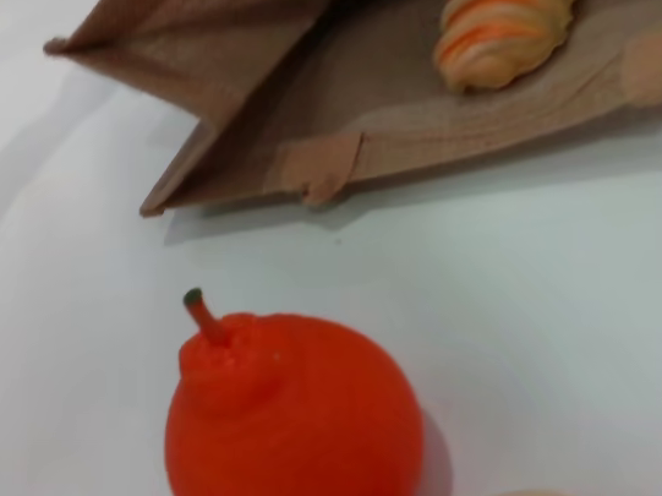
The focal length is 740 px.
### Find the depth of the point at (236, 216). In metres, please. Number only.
0.413

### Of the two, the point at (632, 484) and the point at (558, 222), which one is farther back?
point at (558, 222)

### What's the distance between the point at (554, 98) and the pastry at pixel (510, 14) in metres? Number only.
0.049

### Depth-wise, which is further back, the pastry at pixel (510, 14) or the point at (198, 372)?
pastry at pixel (510, 14)

